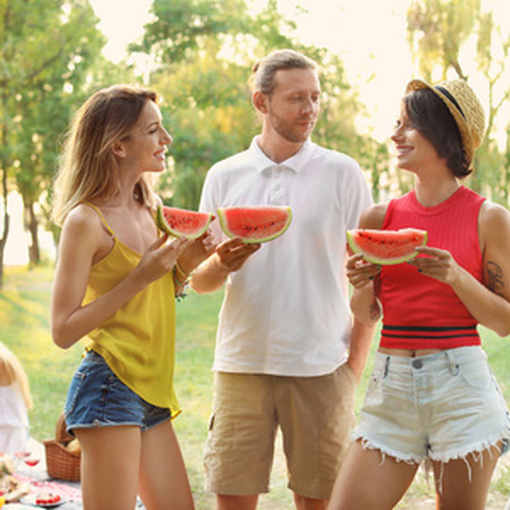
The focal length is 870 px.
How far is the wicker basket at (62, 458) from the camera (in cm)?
582.8
